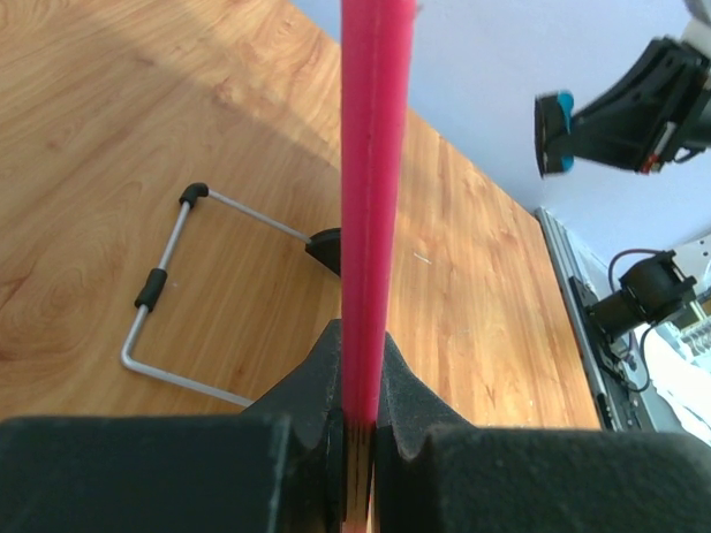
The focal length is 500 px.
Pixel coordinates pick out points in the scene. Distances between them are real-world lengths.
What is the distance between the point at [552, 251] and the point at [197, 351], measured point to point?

The actual distance between the point at [552, 251] and the point at [197, 351] is close to 75cm.

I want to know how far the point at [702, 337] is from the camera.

The estimated depth of the point at [702, 337] from the camera is 112cm.

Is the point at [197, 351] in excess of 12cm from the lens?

Yes

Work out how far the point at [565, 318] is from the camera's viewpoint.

The picture puts the point at [565, 318] at a depth of 72cm.

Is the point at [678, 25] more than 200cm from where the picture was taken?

No

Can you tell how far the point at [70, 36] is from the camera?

The point at [70, 36] sits 38cm from the camera.

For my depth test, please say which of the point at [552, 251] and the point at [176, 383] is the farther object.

Of the point at [552, 251] and the point at [176, 383], the one sitting further away is the point at [552, 251].

